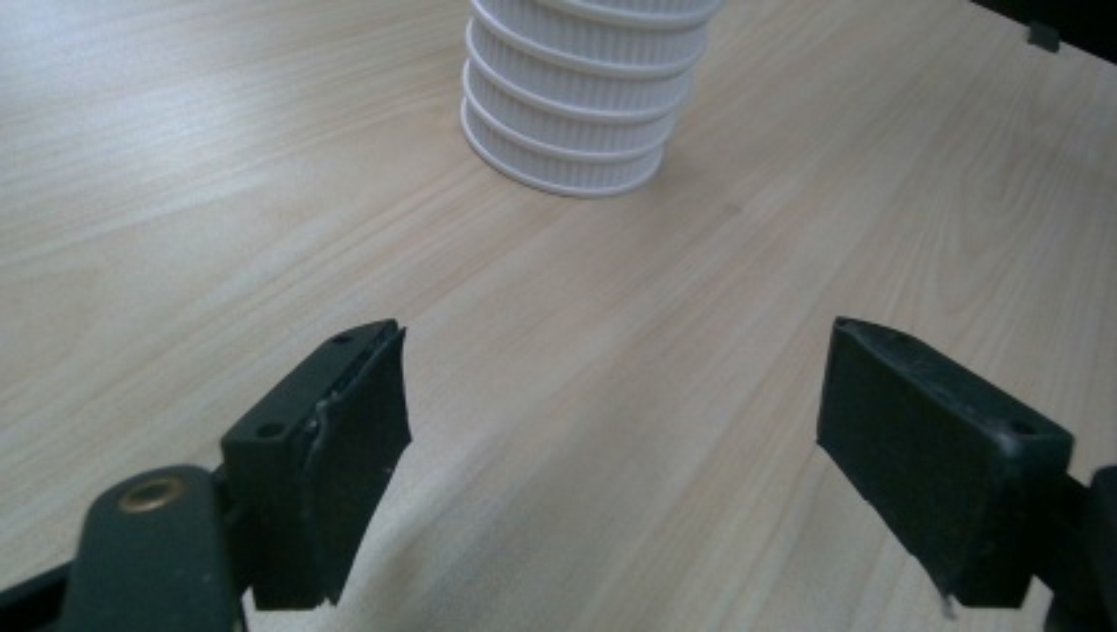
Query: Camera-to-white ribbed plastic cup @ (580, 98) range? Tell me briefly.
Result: Somewhere near 17.2 centimetres.
